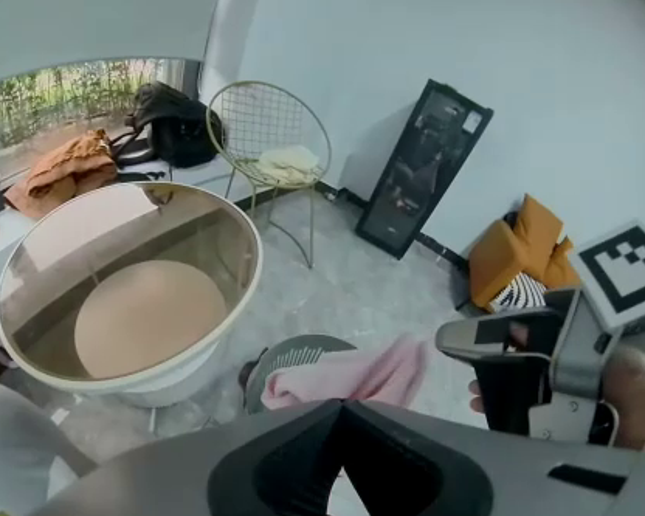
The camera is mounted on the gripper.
I need to know if the point at column 352, row 90 is closer than 0.7 metres to the camera. (Y/N)
N.
How far off is the point at column 441, row 90 from whoever took this picture? Report lengths in meters. Round it. Tell me briefly.
1.0 metres.
I want to know how far the point at column 318, row 209 is from the point at column 327, row 319. Report lengths in meters. Round it. Tell me briefly.
Around 1.0 metres, point to point.
